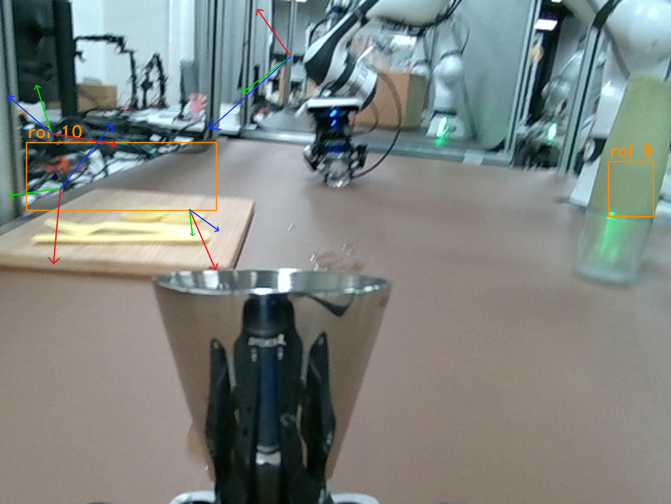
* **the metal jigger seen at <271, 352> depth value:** 4 inches
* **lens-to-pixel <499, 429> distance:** 13 inches
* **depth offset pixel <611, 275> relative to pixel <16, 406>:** 14 inches
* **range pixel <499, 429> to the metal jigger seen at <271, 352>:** 11 inches
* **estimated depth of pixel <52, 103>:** 51 inches
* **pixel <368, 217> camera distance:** 35 inches
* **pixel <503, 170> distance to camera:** 69 inches
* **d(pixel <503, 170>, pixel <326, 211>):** 41 inches
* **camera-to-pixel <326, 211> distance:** 35 inches
